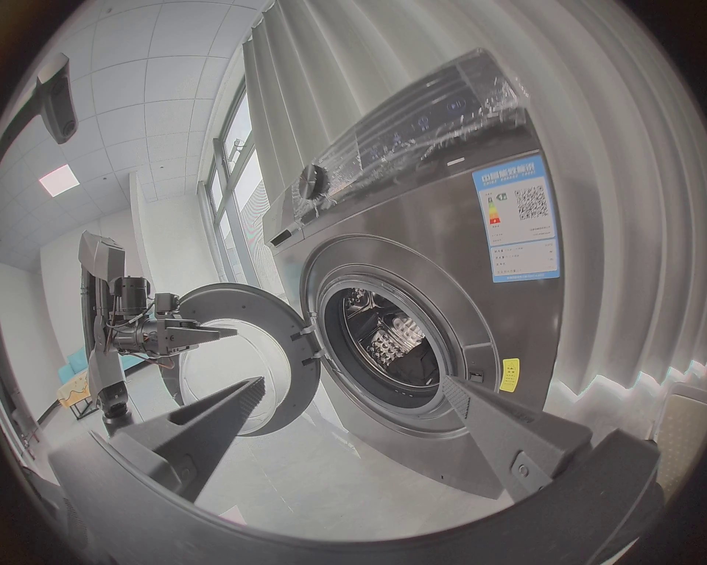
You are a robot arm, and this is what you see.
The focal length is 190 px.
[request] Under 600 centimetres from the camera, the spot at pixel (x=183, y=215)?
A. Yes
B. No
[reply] A
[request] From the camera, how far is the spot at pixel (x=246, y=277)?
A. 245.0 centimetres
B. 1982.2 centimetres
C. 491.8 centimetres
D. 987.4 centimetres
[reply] A
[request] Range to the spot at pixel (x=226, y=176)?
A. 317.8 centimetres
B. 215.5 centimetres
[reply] B
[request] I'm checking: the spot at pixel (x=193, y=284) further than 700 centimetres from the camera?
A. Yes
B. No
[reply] B
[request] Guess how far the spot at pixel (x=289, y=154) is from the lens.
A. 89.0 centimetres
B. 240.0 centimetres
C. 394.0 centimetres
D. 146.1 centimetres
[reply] A
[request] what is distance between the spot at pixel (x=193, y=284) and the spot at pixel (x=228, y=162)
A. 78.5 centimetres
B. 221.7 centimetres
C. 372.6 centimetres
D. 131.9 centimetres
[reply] B
